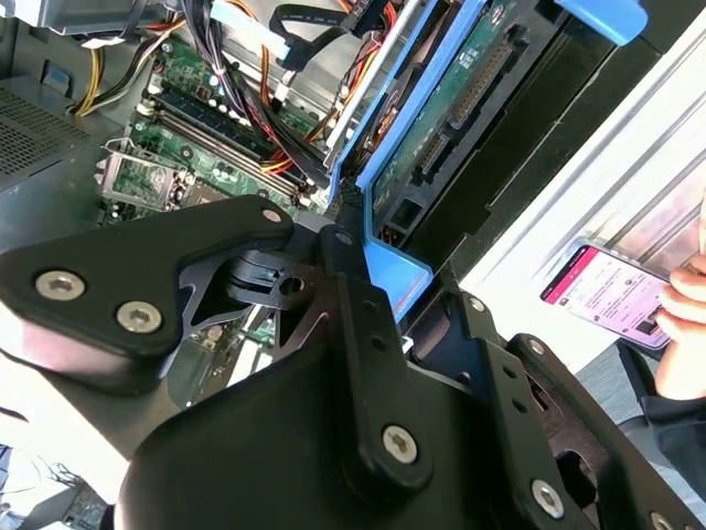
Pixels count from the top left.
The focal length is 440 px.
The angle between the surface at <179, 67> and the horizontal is 2 deg.
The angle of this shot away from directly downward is 31 deg.
